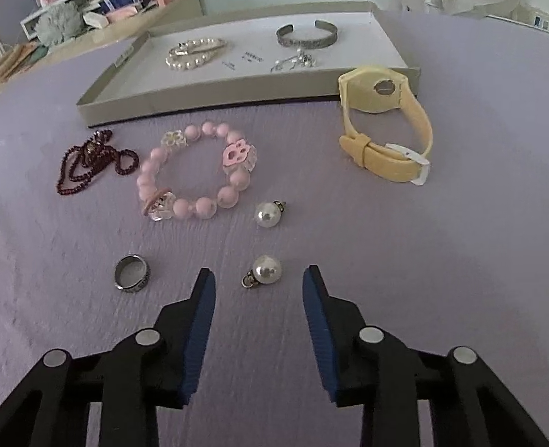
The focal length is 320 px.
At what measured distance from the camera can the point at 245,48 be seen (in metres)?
0.298

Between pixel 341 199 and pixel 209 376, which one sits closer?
pixel 209 376

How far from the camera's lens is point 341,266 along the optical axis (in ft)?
0.479

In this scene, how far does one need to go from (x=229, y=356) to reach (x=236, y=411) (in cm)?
2.5

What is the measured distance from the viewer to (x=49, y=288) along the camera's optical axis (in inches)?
6.13

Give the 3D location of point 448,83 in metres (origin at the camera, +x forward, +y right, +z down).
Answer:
(0.224, 0.152, -0.116)

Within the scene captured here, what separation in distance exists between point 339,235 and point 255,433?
0.328 ft

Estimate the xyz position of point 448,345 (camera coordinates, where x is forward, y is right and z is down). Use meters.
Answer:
(0.116, 0.075, 0.054)

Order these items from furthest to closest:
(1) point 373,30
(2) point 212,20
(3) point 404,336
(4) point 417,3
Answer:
(4) point 417,3 → (2) point 212,20 → (1) point 373,30 → (3) point 404,336

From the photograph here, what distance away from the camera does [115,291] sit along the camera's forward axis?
151 millimetres

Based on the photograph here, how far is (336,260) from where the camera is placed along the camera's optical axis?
0.485 ft

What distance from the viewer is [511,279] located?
0.411 ft

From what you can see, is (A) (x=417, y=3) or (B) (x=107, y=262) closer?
(B) (x=107, y=262)

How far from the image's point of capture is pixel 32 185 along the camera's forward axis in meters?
0.219

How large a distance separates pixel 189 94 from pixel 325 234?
151 mm

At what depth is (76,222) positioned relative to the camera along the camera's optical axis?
184mm

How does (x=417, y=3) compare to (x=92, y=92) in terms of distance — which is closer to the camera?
(x=92, y=92)

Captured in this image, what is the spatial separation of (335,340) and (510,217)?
0.139m

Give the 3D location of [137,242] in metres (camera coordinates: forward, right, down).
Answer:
(0.169, -0.078, 0.012)

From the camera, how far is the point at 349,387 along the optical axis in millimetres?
67

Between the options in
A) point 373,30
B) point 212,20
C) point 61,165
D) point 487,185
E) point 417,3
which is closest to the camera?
point 487,185

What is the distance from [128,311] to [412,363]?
5.17 inches

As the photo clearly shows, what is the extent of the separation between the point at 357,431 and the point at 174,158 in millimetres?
191
